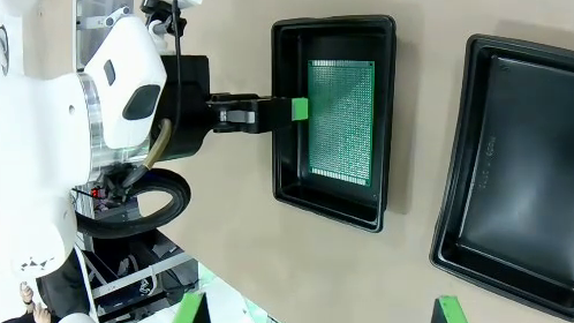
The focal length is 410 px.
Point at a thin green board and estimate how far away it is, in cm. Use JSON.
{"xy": [339, 83], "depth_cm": 39.3}
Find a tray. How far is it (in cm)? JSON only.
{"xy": [551, 127], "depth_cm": 27.3}
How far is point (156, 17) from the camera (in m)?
0.303
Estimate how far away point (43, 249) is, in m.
0.255
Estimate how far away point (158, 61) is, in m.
0.251
